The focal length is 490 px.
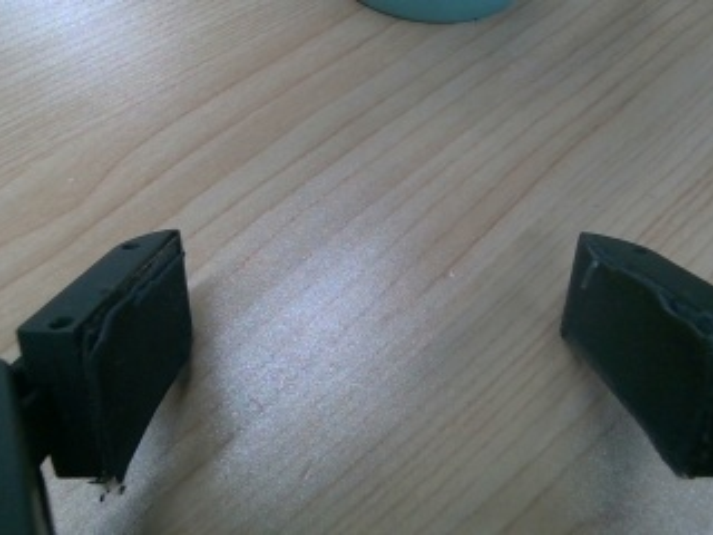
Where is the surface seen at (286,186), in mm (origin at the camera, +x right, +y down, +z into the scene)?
(-17, -20, 117)

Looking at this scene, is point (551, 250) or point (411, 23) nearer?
point (551, 250)

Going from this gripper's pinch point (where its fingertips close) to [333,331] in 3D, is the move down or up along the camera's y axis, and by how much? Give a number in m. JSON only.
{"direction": "down", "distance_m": 0.018}

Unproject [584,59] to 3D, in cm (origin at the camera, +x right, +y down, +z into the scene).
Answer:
(6.5, -6.0, 13.9)

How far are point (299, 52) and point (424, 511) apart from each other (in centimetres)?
11.9

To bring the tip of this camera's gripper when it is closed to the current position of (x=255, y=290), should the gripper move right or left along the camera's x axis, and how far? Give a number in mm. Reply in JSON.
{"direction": "left", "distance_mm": 25}

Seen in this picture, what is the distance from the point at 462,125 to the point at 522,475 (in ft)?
0.276

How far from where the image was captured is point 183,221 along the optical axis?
11.2 centimetres

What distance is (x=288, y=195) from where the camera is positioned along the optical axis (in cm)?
11.6

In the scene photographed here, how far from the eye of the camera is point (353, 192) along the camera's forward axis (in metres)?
0.117

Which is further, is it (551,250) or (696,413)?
(551,250)

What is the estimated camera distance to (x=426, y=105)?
12.9 cm

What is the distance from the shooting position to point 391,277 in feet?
0.354

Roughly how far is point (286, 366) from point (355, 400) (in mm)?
16

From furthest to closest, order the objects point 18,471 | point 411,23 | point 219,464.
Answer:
point 411,23 > point 219,464 > point 18,471

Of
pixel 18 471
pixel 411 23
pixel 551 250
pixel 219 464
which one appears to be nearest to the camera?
pixel 18 471

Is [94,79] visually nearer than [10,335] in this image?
No

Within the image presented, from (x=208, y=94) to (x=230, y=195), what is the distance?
0.108 ft

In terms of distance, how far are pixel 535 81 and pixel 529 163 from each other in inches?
1.13

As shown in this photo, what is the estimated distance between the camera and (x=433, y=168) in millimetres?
121

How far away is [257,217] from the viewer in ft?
0.371

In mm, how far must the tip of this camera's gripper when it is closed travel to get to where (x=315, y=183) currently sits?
23

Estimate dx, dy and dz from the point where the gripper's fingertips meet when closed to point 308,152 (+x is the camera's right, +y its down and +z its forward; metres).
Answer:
(-0.015, -0.024, 0.014)

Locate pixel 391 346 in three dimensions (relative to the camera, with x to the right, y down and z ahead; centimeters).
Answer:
(0.7, 1.7, 10.1)

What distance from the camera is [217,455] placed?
0.091 metres

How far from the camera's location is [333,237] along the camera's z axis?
0.366 ft

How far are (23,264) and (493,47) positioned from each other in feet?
0.440
